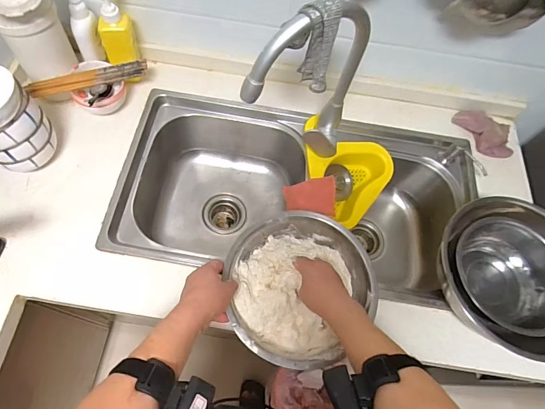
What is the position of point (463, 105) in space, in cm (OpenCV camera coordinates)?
(45.2, -23.7, 89.2)

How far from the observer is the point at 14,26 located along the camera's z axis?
1.910 feet

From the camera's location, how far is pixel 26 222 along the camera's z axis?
2.111 ft

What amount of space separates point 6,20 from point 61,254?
41.4 centimetres

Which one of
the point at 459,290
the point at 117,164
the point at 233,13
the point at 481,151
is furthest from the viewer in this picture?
the point at 233,13

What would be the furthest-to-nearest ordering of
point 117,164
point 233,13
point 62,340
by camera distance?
point 62,340 > point 233,13 > point 117,164

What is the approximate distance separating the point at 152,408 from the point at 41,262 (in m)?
0.424

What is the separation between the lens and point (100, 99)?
71.5 cm

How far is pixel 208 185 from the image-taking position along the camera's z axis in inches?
37.22

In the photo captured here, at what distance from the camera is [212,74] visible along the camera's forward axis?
857 mm

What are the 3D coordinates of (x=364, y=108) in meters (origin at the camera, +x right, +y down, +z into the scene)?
(0.222, -0.237, 0.900)

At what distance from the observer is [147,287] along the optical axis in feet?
2.094

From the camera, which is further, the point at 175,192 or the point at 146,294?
the point at 175,192

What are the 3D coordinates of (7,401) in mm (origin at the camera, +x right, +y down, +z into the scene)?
(-830, 615, 1043)

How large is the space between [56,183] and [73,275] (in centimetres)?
20.1

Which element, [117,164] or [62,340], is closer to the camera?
[117,164]

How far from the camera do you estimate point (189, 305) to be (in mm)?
439

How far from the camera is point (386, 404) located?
0.391 metres

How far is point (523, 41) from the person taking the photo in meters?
0.795

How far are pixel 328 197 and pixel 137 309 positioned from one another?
435 millimetres

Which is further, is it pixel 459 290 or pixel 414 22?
pixel 414 22

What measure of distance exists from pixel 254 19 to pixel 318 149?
445 mm

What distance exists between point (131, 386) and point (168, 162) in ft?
2.061
